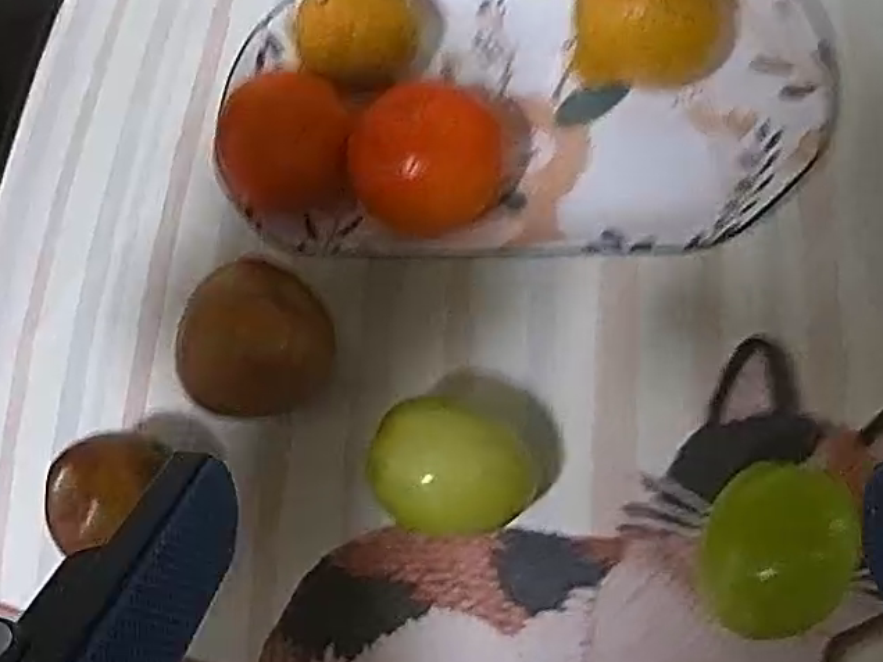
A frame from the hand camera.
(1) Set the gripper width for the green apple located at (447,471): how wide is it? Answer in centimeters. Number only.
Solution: 5.8
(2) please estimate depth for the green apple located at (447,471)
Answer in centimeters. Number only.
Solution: 28.2
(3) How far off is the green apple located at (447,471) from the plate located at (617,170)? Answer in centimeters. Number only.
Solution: 14.5
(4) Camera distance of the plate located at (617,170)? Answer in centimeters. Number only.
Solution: 35.7
